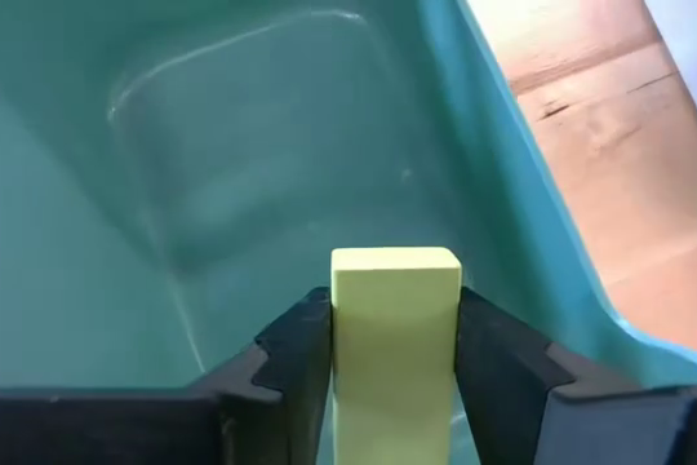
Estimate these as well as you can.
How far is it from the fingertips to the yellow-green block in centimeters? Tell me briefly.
The fingertips are 1.7 cm from the yellow-green block.

